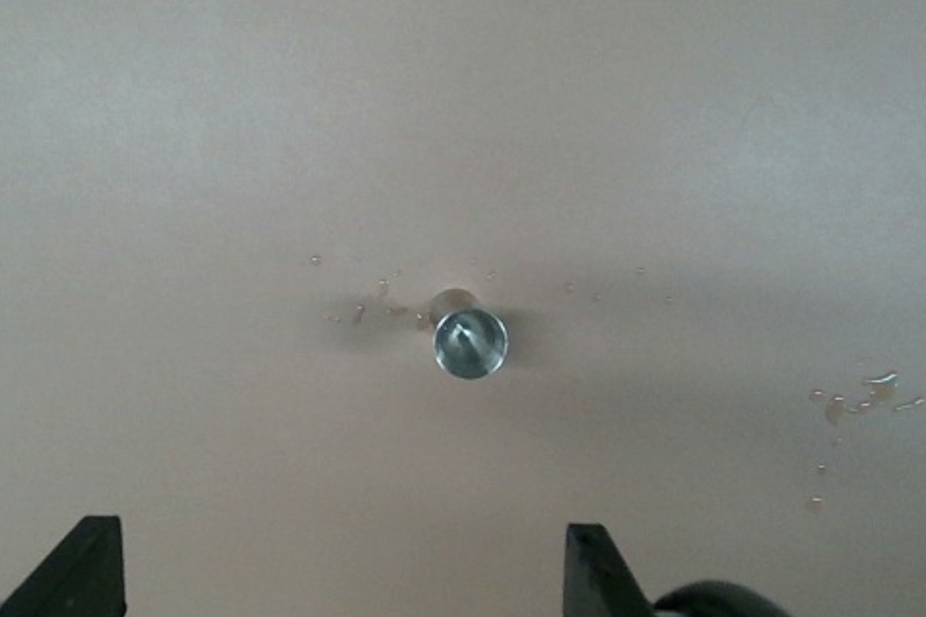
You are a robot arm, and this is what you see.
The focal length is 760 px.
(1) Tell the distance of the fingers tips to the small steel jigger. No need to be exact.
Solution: Approximately 13 inches.
